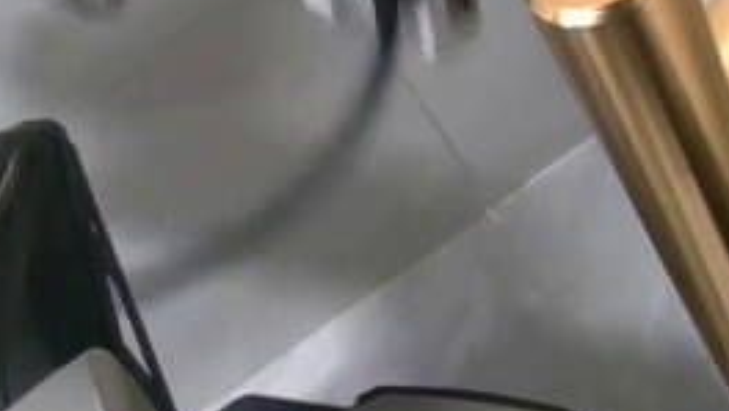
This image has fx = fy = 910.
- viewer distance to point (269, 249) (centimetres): 88
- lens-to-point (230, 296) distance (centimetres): 92
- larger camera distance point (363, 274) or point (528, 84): point (363, 274)
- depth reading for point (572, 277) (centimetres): 86
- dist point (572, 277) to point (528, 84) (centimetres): 19
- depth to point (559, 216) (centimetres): 90
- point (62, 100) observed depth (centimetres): 71
